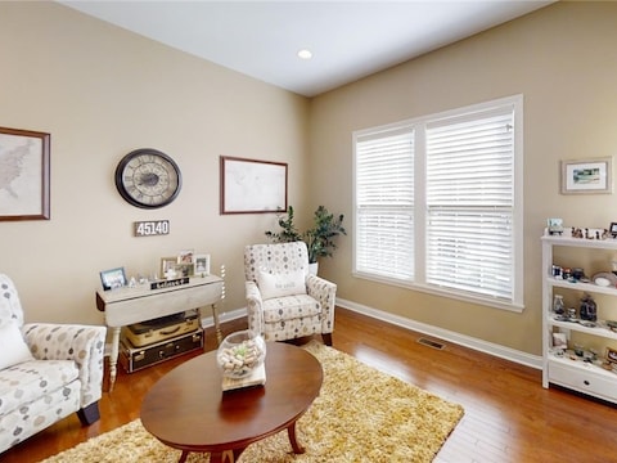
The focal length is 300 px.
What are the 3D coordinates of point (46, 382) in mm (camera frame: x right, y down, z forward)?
(-1407, 829, 1856)

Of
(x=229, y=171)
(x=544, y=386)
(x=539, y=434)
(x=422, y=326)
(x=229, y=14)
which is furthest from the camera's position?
(x=229, y=171)

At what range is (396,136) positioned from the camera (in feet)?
10.8

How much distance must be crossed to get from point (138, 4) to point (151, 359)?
2930mm

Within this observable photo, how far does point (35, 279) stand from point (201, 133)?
6.31ft

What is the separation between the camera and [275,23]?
2.69 metres

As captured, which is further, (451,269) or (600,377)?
(451,269)

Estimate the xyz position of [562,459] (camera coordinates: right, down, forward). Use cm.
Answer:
(135, 121, 142)

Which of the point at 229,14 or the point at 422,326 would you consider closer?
the point at 229,14

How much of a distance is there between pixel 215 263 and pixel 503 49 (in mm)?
3594

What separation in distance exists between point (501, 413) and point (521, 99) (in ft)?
7.89

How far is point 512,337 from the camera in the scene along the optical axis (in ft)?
7.90

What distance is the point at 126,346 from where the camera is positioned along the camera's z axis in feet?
9.18

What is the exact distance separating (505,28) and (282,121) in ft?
8.80

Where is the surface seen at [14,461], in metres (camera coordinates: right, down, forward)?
(-1.53, 1.22, 1.81)

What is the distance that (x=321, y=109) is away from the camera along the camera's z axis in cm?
420

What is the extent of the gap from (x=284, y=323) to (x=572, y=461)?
2121 millimetres

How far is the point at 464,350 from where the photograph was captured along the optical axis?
8.69 ft

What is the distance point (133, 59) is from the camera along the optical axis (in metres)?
3.05

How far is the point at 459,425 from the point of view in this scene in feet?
5.71

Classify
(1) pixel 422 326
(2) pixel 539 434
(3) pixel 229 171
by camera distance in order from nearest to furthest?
(2) pixel 539 434 → (1) pixel 422 326 → (3) pixel 229 171

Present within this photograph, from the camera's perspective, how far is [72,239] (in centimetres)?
283

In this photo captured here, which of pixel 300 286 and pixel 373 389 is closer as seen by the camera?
pixel 373 389
